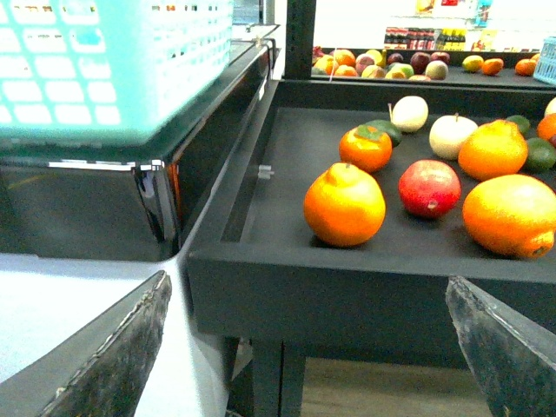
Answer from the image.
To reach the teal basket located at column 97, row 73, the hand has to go left.
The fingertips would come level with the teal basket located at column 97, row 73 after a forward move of 0.121 metres.
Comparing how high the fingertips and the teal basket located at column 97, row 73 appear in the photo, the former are lower.
